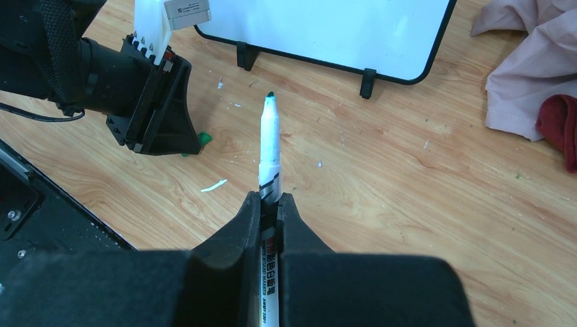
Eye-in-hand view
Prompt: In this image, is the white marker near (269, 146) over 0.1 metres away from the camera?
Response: Yes

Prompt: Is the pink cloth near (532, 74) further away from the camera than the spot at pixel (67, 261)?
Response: Yes

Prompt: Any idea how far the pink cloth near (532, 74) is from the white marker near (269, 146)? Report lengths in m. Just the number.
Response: 0.318

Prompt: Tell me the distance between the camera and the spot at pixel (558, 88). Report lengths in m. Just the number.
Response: 0.296

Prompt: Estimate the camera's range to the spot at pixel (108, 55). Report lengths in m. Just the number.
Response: 0.237

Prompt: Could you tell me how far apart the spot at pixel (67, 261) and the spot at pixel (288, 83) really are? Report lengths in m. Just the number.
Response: 0.357

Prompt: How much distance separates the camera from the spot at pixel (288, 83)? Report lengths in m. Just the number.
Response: 0.370

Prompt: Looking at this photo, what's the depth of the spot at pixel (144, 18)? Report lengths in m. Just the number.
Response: 0.255

